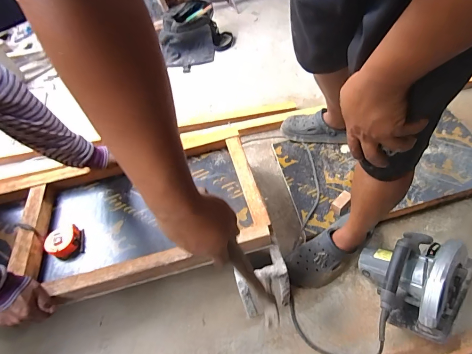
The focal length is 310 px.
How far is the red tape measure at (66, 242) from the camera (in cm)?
76.6
